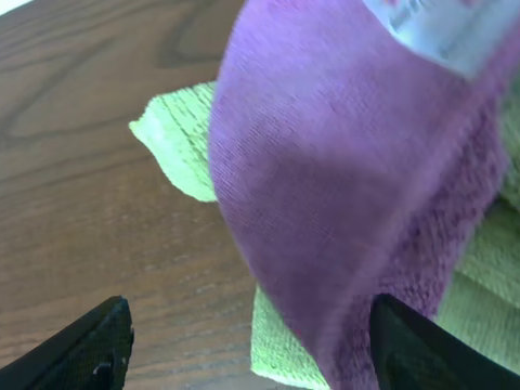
**Question:** How far must I push the gripper forward so the fingertips line up with the green cloth at (517, 309)? In m, please. Number only.
**Answer:** 0.017

**Question:** Looking at this frame, should the TCP go left to align with the green cloth at (517, 309)?
**Answer:** No

